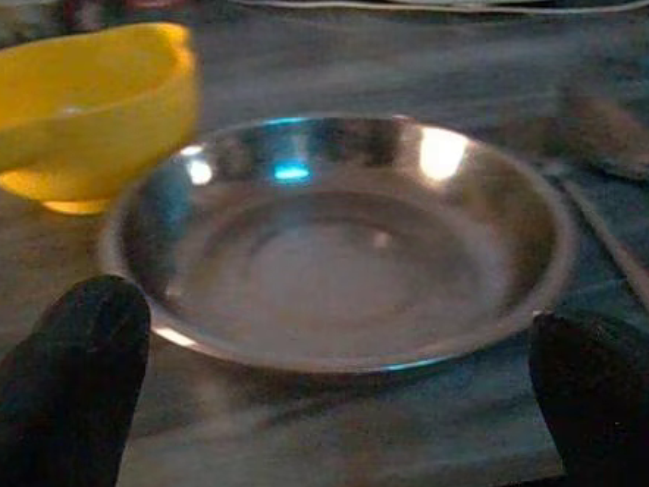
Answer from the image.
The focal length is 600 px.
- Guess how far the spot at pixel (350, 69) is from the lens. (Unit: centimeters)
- Its depth is about 40.4 centimeters.
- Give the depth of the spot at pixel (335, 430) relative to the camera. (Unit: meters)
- I'd say 0.166 meters.
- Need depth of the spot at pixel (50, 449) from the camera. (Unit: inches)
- Somewhere near 2.4 inches.
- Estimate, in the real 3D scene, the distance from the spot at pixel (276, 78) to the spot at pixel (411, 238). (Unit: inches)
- I get 7.9 inches.
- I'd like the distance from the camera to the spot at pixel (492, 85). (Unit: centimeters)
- 37.5 centimeters, roughly.
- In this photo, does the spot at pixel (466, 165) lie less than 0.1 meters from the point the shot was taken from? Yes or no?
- No
